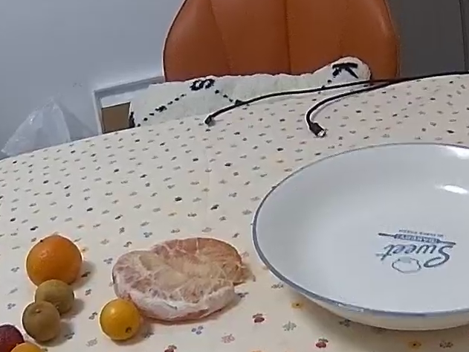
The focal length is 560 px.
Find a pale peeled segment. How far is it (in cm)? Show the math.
Pixel: (180, 279)
Endpoints: (115, 291), (244, 268)
Size in the image = sqrt((244 - 115)**2 + (291 - 268)**2) = 131 px
Actual size ~ 8.7 cm
Distance from the camera = focal length * actual size / size in the image = 560 * 8.7 / 131 = 37.2 cm
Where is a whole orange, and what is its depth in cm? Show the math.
Pixel: (52, 259)
Endpoints: (26, 259), (82, 259)
Size in the image = 82 - 26 = 56 px
Actual size ~ 4.2 cm
Distance from the camera = focal length * actual size / size in the image = 560 * 4.2 / 56 = 42.0 cm
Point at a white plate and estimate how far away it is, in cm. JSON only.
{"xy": [395, 236], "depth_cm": 35.7}
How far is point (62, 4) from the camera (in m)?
1.78
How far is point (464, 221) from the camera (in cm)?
34.3
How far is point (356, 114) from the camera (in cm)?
57.3
